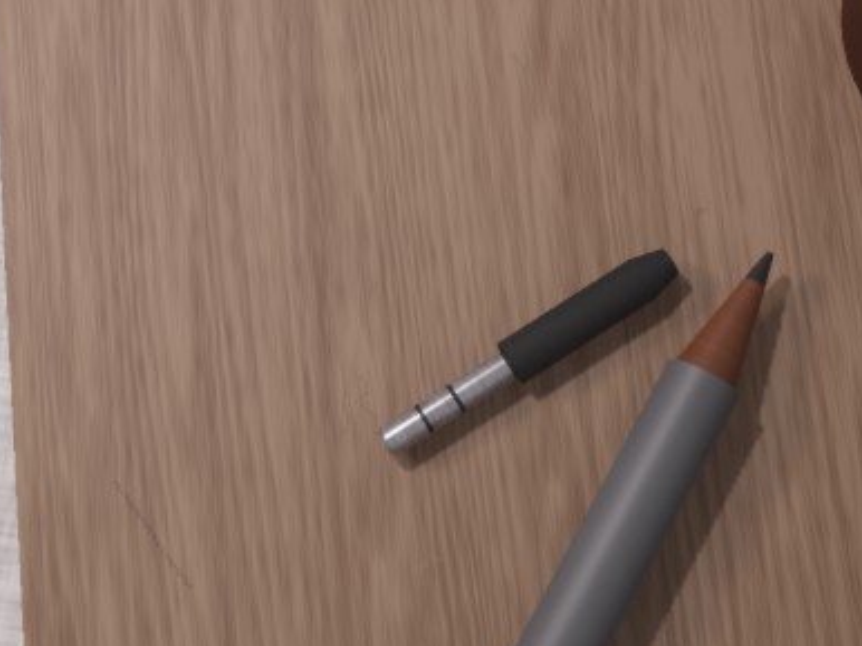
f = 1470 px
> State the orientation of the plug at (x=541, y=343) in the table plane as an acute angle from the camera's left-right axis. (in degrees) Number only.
33
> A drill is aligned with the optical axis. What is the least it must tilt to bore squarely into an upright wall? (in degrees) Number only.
80
